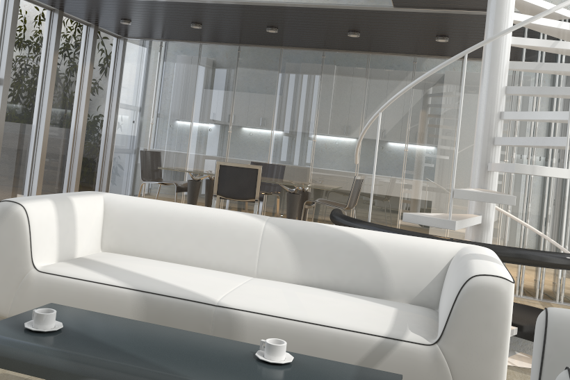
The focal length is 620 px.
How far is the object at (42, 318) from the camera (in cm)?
221.8
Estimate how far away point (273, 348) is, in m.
2.13
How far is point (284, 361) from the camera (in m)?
2.15
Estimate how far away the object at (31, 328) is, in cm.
221.0
